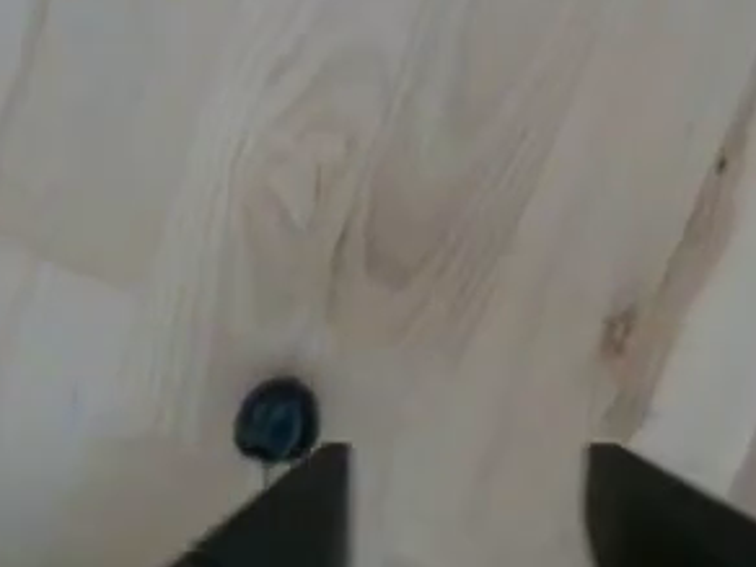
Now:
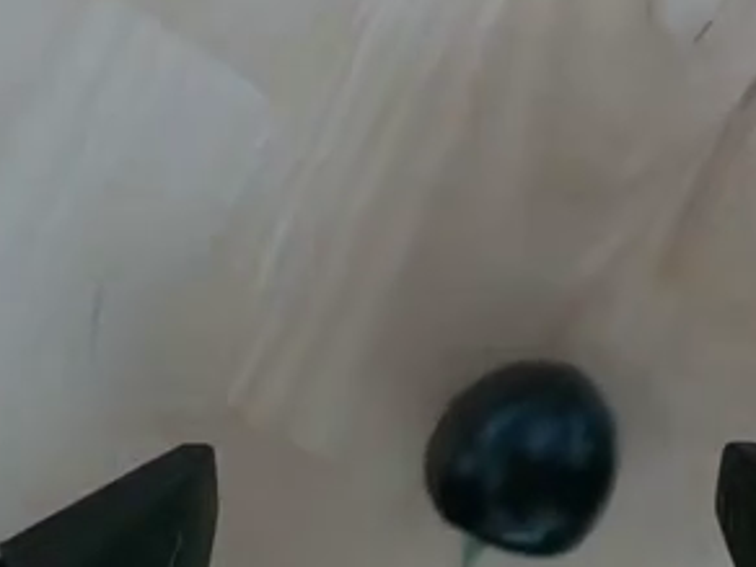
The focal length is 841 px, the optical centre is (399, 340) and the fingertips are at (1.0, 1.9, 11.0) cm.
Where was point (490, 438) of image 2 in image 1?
[258, 416]
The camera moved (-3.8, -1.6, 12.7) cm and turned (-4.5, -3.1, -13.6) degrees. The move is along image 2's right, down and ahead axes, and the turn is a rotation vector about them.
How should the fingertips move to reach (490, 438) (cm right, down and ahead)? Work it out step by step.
In image 1: (258, 416)
Lens distortion: small
With the camera's turn undone = (258, 416) rotated by (4.5, 3.1, 13.6) degrees = (298, 320)
Parallax in x = 298 − 490 = -192 px
Pixels from centre = 298 − 399 = -101 px
Depth = (focal length × move right − pixels from centre × move ahead) / parallax = (841 × (-3.8) − (-101) × 12.7) / (-192) = (-3195.8 − (-1282.7)) / (-192) = -1913.1 / (-192) = 10.0 cm
Right of the camera = (x − centre x) × depth / focal length = (490 − 399) × 10.0 / 841 = 1.1 cm
Down from the camera = (y − centre y) × depth / focal length = (438 − 340) × 10.0 / 841 = 1.2 cm
From the fingertips = (right, down, depth) − fingertips = (1.1, 1.2, 10.0) − (1.0, 1.9, 11.0) = (0.1, -0.7, -1.0) cm
Would closing now pinch that exact spot? maybe
